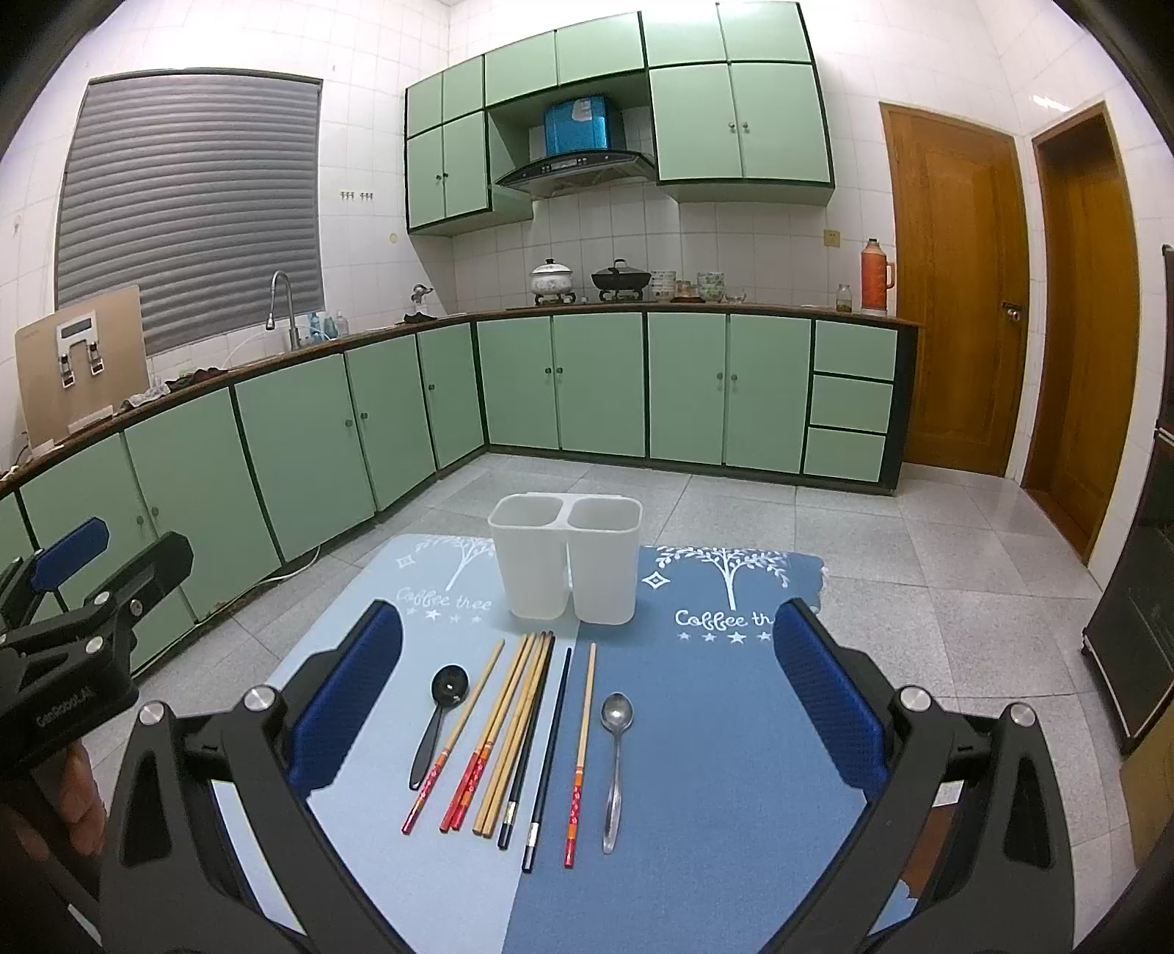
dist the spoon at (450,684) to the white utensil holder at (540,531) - 17.3 centimetres.
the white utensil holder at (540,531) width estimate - 14.1 centimetres.
